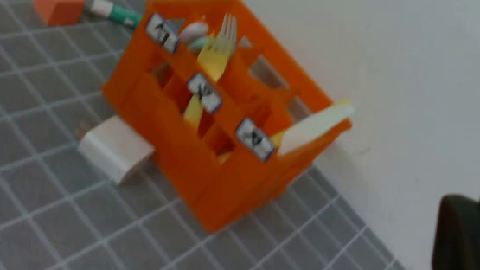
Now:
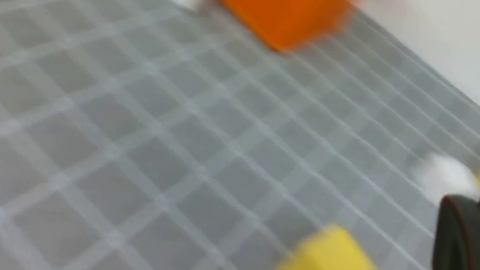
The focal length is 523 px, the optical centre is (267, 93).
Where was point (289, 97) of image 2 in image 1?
out of view
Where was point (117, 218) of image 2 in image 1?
out of view
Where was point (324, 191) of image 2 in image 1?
out of view
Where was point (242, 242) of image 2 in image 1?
out of view
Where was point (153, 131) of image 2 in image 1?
out of view
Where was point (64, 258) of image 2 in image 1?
out of view
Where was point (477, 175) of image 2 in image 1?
out of view
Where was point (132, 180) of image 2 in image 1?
out of view
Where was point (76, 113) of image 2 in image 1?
out of view
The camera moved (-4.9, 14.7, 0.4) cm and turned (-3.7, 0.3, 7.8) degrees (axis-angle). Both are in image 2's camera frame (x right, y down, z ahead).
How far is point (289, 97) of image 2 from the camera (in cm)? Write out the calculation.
Match in image 1: out of view, so can't triangulate
Depth ≈ 44.6 cm
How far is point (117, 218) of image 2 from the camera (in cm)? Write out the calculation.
Match in image 1: out of view, so can't triangulate
Depth ≈ 29.3 cm
